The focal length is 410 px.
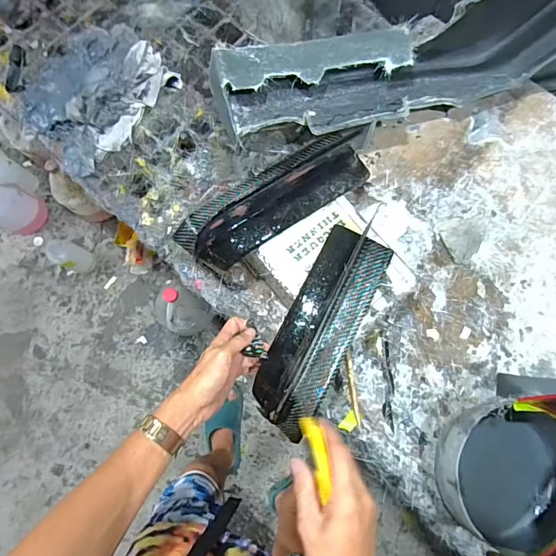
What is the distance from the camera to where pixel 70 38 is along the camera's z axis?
30.06 inches

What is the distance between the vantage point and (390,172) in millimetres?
704

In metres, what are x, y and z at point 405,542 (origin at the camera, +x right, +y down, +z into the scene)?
(0.372, 0.758, 1.191)

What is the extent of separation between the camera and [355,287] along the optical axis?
54.5 centimetres

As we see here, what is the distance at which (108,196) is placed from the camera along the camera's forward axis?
72.8cm

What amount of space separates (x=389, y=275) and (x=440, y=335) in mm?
157

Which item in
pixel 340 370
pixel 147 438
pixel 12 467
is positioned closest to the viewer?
pixel 147 438

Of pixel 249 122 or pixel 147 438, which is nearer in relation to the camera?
pixel 147 438

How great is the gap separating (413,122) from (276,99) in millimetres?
246

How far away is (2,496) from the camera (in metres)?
1.301

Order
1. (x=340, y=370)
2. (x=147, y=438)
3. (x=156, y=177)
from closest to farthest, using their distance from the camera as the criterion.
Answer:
(x=147, y=438) < (x=340, y=370) < (x=156, y=177)

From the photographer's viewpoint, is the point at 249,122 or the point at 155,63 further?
the point at 155,63

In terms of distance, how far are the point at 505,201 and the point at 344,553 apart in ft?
1.875

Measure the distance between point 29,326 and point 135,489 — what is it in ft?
3.936

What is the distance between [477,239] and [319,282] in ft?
0.988

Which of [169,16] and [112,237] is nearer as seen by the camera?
[169,16]

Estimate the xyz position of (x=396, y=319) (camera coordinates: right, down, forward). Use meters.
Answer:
(0.191, 0.065, 0.649)

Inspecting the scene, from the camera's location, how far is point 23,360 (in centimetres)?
140.8

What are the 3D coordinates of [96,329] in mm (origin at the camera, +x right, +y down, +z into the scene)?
(-591, 168, 1407)

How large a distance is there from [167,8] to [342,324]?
69.8cm

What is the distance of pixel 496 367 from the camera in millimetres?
620

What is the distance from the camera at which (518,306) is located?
0.638m

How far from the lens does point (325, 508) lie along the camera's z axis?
38.9cm
